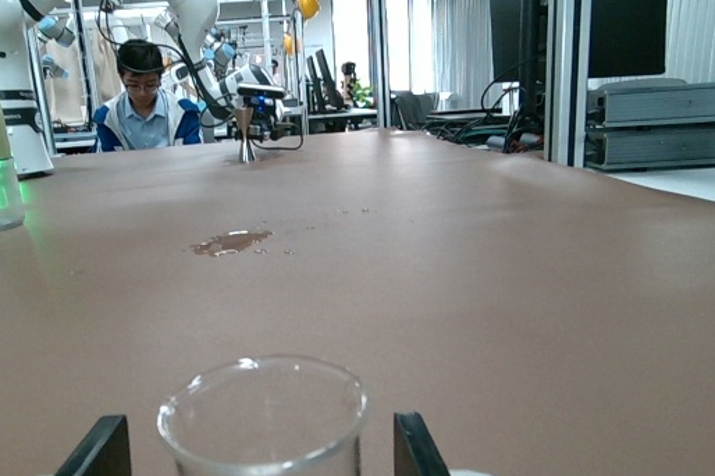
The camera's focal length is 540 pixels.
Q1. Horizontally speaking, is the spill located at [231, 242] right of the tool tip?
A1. No.

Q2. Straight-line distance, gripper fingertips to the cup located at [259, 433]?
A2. The fingertips are 1.3 cm from the cup located at [259, 433].

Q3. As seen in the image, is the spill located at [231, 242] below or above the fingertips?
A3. The spill located at [231, 242] appears above the fingertips in the image.

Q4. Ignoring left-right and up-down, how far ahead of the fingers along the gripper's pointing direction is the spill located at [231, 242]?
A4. That'd be 36.1 cm.

